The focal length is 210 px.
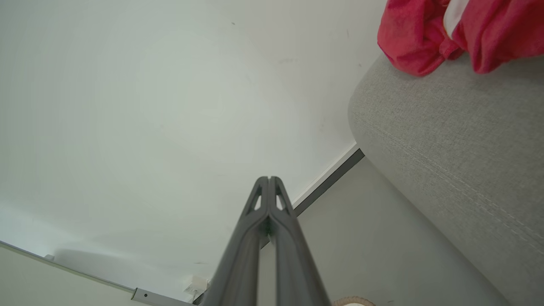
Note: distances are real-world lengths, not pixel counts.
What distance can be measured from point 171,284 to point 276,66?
1137 millimetres

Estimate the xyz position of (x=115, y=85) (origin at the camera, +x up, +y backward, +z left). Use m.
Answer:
(0.232, -0.561, 0.431)

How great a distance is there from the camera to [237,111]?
2.067 ft

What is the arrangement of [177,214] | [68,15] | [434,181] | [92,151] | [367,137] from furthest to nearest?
[177,214] → [92,151] → [68,15] → [367,137] → [434,181]

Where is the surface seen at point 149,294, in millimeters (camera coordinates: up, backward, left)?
(-524, -842, 504)

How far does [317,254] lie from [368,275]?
19.5 cm

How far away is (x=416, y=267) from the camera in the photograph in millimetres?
450

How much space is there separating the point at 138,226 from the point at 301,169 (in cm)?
69.8

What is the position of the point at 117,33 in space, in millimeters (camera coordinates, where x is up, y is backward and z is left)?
(341, -500, 385)

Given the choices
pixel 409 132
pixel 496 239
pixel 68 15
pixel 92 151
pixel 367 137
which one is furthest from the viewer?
pixel 92 151

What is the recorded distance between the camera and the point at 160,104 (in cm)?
60.0

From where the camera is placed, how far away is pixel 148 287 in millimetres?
1040

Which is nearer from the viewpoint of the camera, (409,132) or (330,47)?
(409,132)

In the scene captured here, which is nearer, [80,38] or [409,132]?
[409,132]

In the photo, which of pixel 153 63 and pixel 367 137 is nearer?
pixel 367 137

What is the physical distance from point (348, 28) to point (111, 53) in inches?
24.60

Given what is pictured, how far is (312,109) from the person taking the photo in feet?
2.126

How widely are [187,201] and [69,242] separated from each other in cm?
58.0

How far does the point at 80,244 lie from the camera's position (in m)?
0.858

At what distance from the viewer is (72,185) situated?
27.83 inches

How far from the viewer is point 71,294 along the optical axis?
2.269 ft

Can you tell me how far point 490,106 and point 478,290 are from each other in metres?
0.380

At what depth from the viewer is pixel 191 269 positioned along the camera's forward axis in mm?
996
